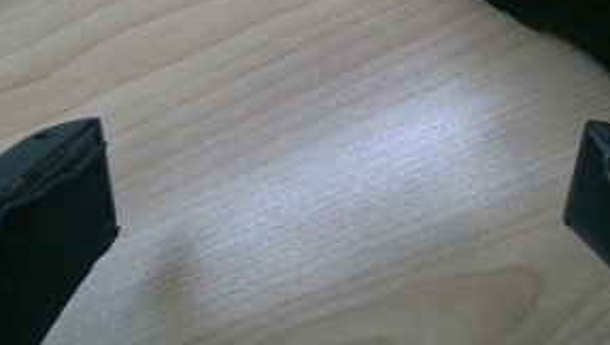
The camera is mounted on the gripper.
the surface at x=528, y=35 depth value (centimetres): 14.0
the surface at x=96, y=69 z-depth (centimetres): 13.5
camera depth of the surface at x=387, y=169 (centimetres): 12.2
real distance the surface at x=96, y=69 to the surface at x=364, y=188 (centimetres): 8.6
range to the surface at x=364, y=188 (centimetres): 12.0
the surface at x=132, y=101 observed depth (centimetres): 13.1
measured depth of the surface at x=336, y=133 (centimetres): 12.6
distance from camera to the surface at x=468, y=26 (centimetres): 14.1
